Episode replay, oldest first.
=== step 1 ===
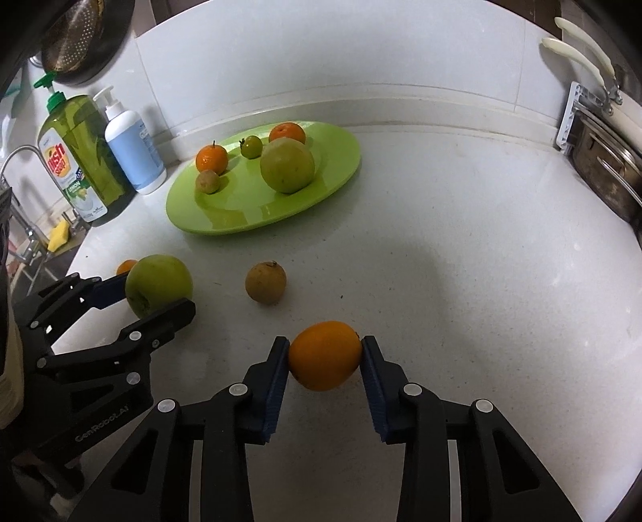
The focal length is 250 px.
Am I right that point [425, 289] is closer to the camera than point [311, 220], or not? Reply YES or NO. YES
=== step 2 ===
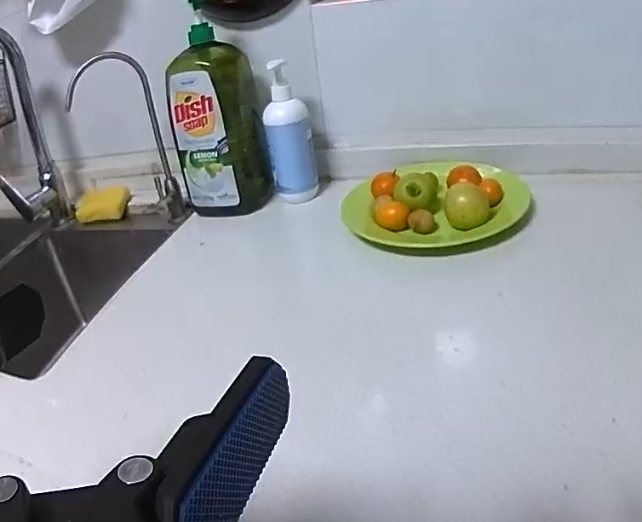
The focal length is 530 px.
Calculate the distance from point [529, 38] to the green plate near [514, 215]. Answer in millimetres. 245 millimetres
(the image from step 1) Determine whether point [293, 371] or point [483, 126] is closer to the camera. Point [293, 371]
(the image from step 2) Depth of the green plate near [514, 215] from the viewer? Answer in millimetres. 538 millimetres
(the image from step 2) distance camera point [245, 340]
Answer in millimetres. 473 millimetres
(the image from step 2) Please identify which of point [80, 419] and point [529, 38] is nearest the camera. Point [80, 419]
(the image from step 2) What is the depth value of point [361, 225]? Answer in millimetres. 584 millimetres
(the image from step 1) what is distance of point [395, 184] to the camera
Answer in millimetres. 222 millimetres
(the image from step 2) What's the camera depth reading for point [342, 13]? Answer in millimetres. 644 millimetres
